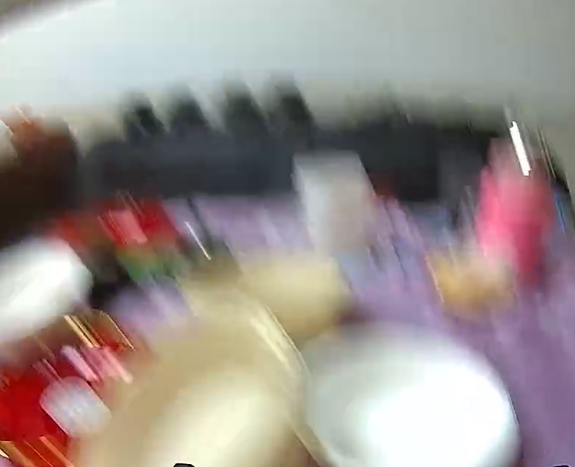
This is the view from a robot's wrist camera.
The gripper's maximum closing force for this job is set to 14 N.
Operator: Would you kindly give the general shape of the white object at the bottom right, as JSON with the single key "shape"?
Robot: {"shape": "round"}
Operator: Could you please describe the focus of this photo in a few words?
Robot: Very blurry, with strong motion blur.
Operator: Identify whichever of pixel (300, 55) and pixel (487, 289) lies farther from the camera. Answer in a sentence.
Robot: Pixel (300, 55) is further.
Operator: Estimate how far pixel (487, 289) lies from the white dish @ (414, 416) in the physical scene. [m] Answer in a sentence.
Robot: That's roughly 0.22 m.
Operator: Of the two, pixel (305, 111) and the white dish @ (414, 416), which one is farther back? Answer in a sentence.
Robot: Pixel (305, 111) is farther.
Operator: What's the distance between pixel (305, 111) and pixel (255, 139), in m? Tell me briefly.
Robot: approx 0.24 m
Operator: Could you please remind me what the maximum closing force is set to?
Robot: 14 N
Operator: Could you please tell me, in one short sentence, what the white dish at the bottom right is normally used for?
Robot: It is normally used for holding or serving food.
